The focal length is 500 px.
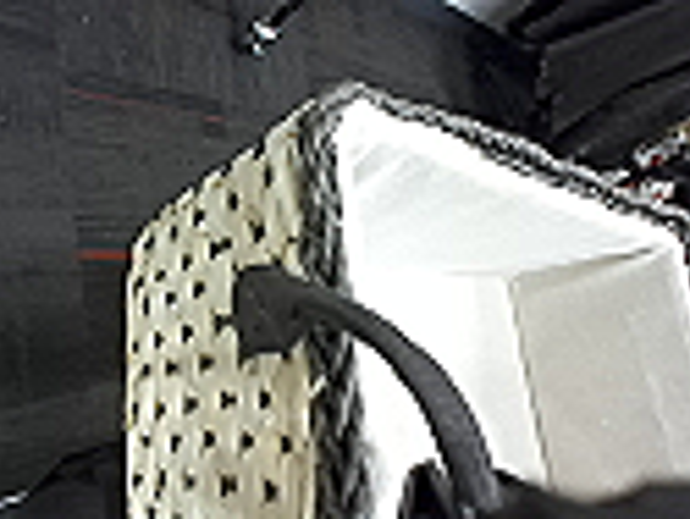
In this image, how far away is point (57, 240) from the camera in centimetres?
88.6

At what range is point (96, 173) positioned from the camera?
3.164ft

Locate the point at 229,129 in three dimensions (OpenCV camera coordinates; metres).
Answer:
(-0.275, -0.309, 1.196)

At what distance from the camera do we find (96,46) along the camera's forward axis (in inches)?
40.65

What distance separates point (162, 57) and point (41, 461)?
84.6 centimetres

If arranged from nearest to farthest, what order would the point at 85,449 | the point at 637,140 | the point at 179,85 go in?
1. the point at 85,449
2. the point at 179,85
3. the point at 637,140

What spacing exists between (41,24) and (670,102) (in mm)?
1505

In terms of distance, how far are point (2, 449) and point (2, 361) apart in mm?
134

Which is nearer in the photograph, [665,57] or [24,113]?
[24,113]

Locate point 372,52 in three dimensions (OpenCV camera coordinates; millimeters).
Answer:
(93, -686, 1658)

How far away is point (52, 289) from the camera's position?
2.820 ft

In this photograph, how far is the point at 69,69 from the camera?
982 millimetres

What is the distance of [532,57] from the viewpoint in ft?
7.431

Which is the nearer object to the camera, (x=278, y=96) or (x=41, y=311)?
(x=41, y=311)

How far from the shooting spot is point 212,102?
46.71 inches

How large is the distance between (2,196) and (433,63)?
5.075 ft

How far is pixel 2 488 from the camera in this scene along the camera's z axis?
1.866 feet

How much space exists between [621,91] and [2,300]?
5.127ft

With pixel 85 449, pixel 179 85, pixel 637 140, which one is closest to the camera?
pixel 85 449

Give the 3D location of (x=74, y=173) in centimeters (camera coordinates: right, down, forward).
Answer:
(-50.3, -15.9, 93.8)

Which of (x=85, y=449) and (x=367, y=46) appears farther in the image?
(x=367, y=46)

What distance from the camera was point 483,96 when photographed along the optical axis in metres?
2.124

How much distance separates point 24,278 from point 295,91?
2.733 ft
